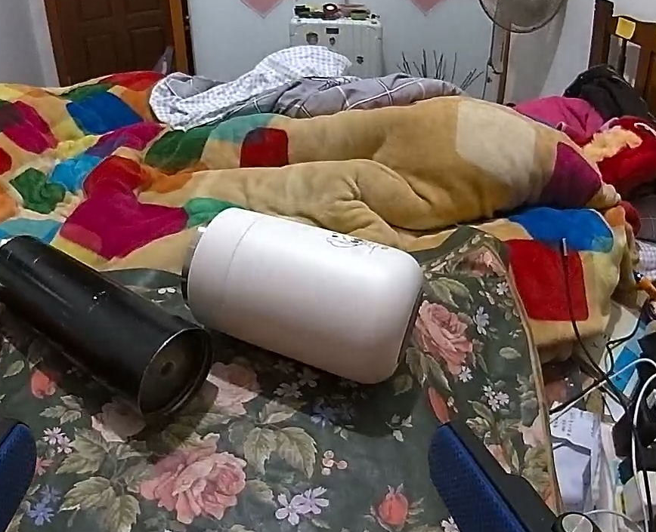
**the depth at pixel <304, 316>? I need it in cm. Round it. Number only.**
26

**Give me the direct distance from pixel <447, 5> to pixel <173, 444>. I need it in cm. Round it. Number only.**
218

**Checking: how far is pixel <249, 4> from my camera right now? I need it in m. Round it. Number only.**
1.82

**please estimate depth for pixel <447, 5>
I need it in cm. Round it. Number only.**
187

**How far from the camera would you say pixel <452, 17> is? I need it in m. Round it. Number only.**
1.90

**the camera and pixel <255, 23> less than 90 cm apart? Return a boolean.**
False

